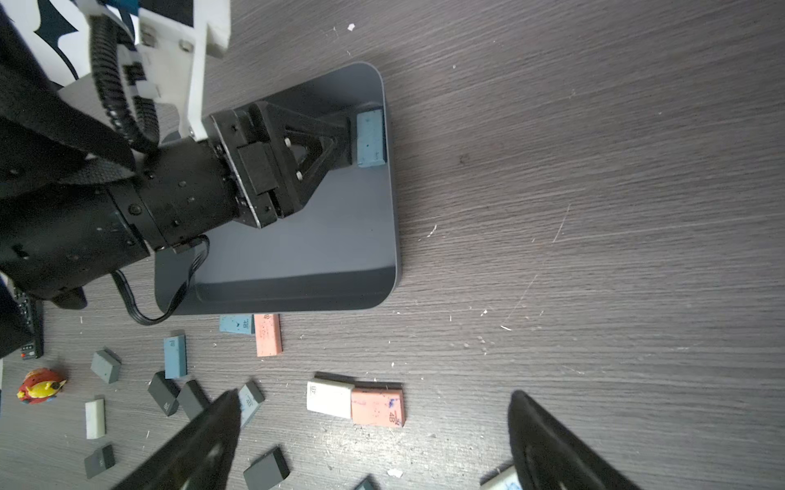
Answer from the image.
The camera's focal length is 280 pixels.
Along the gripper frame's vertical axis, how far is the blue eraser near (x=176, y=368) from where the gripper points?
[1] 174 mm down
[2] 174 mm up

1

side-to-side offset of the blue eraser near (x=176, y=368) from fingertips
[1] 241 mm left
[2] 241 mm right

1

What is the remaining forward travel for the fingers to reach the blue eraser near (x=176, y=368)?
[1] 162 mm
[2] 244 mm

1

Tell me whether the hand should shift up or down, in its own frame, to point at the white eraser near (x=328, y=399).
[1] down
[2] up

1

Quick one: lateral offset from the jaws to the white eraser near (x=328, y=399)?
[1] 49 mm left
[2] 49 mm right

1

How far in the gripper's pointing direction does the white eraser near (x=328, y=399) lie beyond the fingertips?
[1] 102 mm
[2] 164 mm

1

